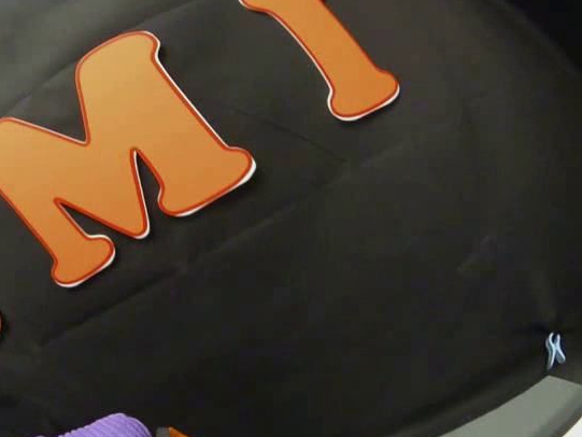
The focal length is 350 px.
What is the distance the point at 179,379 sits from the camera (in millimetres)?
580

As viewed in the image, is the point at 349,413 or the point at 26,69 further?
the point at 349,413

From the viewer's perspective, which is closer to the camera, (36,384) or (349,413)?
(36,384)

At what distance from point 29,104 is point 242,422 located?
2.772 feet

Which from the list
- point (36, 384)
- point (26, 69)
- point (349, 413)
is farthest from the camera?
point (349, 413)

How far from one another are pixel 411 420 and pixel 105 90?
3.992 feet

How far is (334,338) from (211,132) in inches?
18.93

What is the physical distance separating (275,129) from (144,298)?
1.214 ft

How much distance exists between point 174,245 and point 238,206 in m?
0.120

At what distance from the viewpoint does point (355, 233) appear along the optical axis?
60.1 centimetres

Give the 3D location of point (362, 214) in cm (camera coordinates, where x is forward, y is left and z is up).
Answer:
(59.7, -12.5, 1.2)

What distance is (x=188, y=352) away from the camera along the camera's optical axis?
0.564 metres

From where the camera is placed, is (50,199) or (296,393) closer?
(50,199)

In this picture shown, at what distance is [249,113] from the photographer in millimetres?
499

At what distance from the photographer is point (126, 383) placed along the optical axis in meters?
0.549

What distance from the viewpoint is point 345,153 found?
0.562 m

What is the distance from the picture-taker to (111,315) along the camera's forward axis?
49.4cm

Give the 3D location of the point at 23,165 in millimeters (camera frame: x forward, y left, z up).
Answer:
(389, 368, 110)

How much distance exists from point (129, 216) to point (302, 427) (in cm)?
72.2

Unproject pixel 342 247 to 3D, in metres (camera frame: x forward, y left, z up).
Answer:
(0.600, -0.091, -0.051)

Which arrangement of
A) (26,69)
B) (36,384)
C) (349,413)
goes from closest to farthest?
(26,69)
(36,384)
(349,413)

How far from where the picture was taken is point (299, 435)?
0.758 metres

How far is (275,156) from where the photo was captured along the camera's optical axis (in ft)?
1.726
